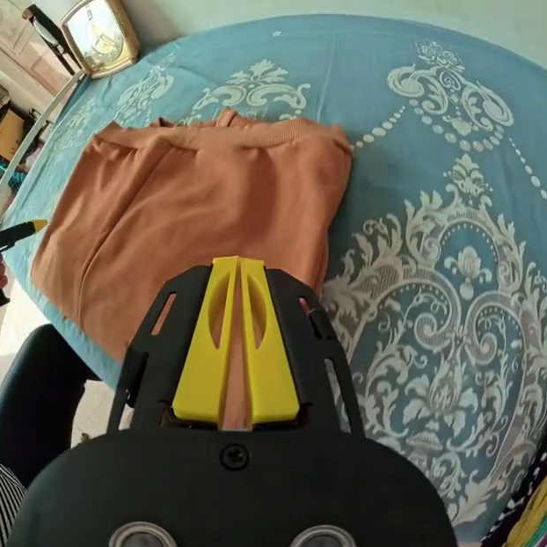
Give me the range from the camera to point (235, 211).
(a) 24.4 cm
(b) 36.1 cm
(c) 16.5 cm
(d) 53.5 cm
b
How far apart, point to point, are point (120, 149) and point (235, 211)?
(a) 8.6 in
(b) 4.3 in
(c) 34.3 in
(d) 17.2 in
d
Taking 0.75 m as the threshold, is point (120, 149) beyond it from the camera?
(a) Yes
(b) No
b
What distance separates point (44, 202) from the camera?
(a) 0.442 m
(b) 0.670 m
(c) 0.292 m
b
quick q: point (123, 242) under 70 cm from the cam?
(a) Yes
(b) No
a
